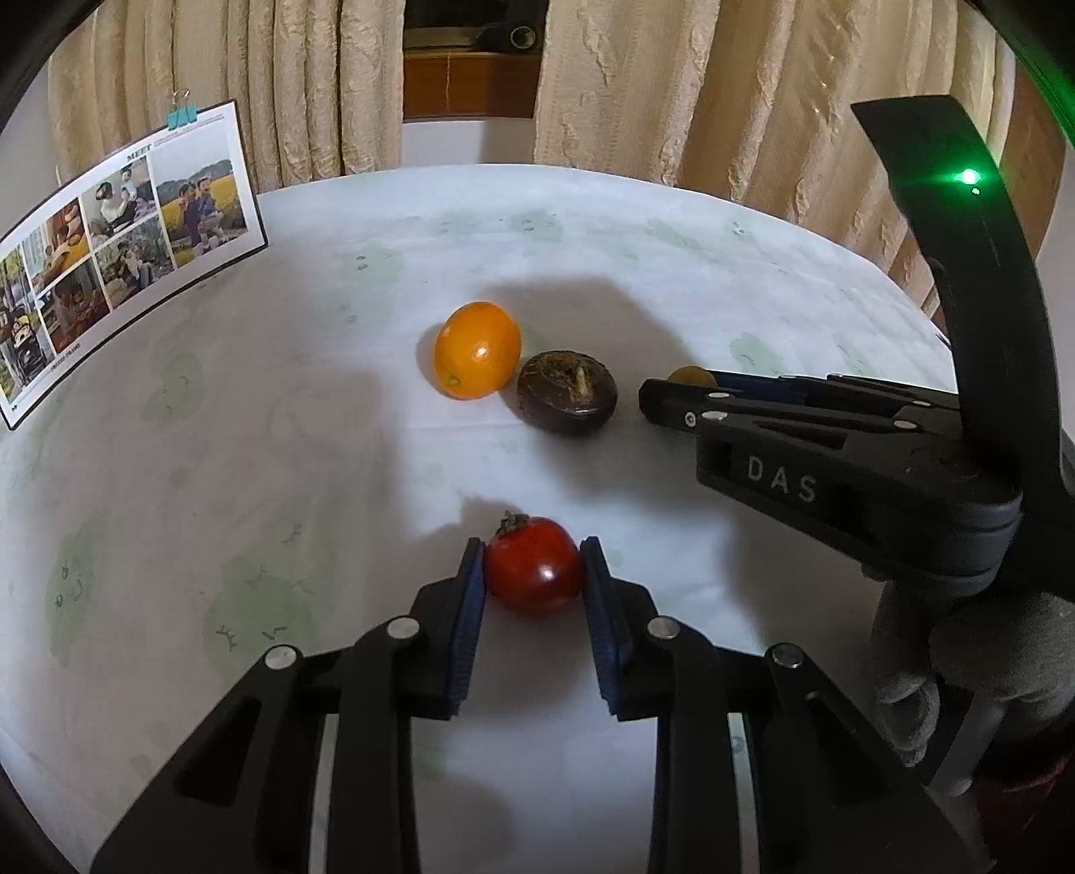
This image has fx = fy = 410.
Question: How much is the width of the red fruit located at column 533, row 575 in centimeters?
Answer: 2.7

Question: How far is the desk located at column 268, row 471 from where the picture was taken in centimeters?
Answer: 14.0

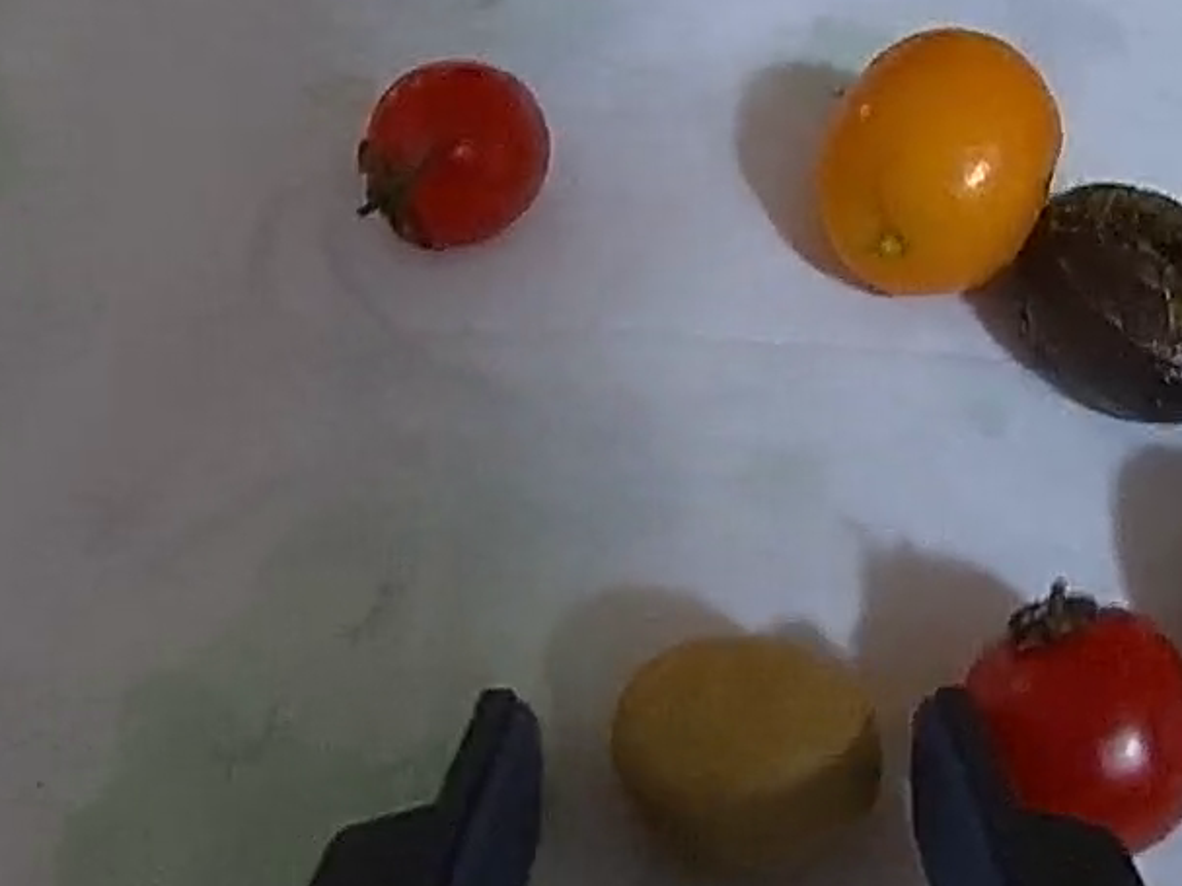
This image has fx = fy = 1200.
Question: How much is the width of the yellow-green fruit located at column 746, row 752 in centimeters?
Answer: 2.7

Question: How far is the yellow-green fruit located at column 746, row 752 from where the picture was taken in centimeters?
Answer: 11.4

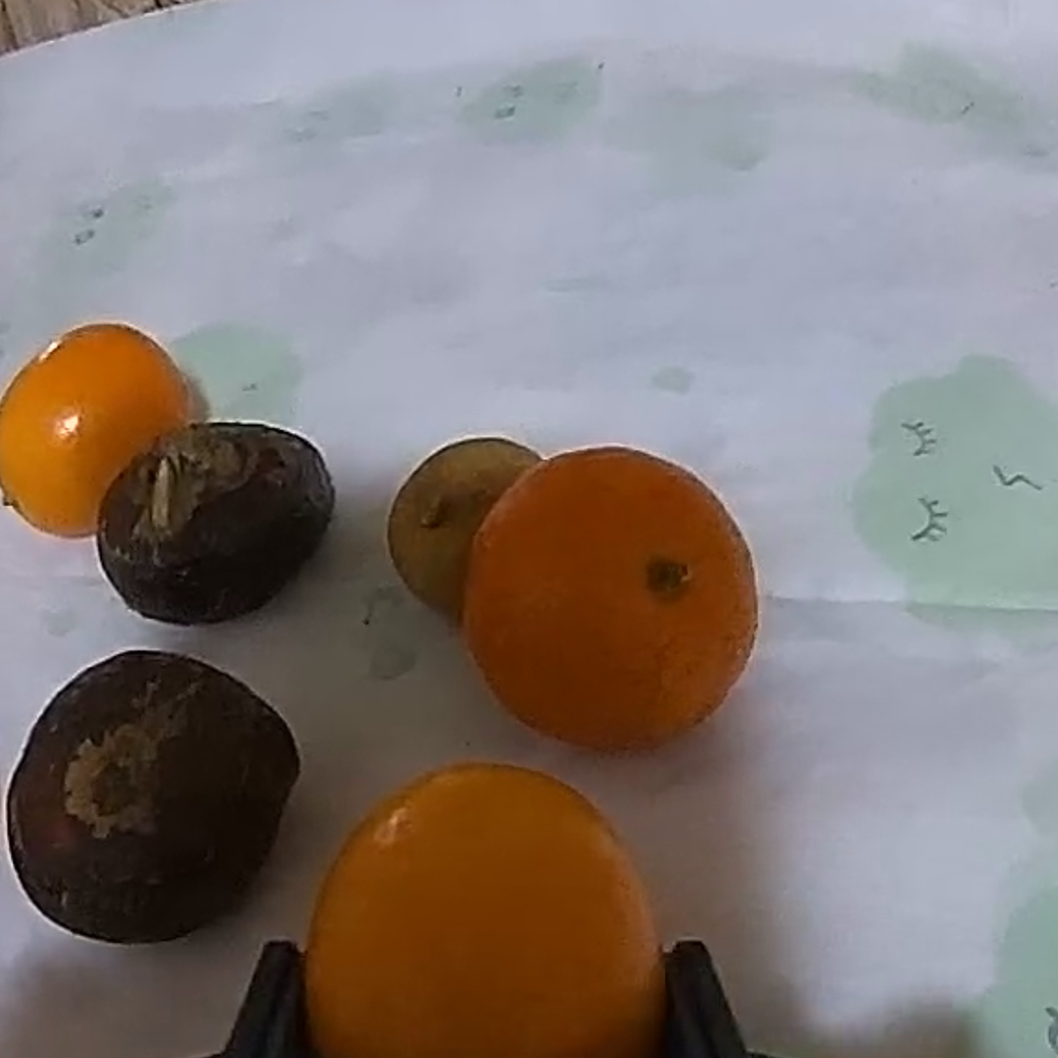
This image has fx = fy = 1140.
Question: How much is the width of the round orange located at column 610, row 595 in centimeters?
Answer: 3.9

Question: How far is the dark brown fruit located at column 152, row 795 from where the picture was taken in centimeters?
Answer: 14.2

